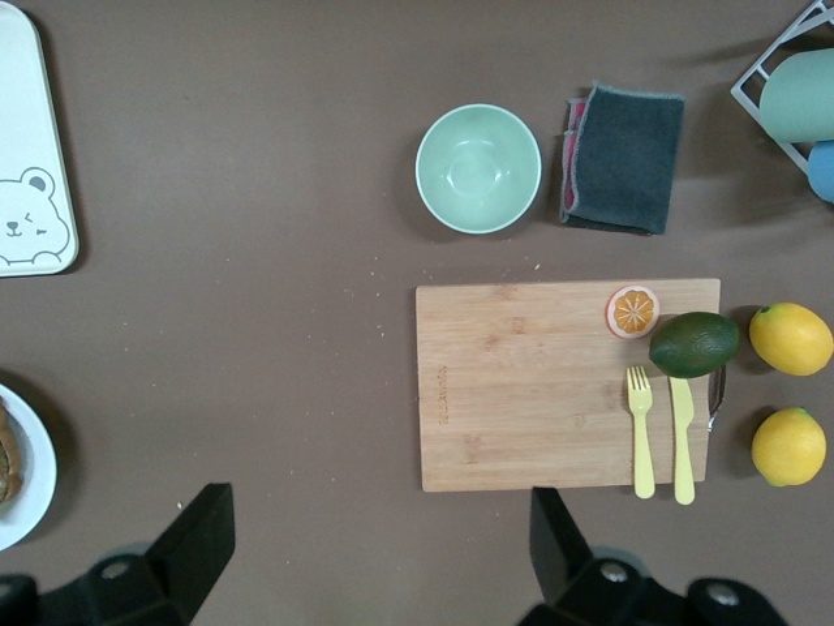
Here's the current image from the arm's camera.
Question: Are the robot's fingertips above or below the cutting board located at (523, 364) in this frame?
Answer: below

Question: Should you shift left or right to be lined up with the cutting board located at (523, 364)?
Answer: right

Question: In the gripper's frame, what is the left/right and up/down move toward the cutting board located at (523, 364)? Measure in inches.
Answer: 5.0 inches right, 1.5 inches down

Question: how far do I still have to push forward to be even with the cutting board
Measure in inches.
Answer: 15.2 inches

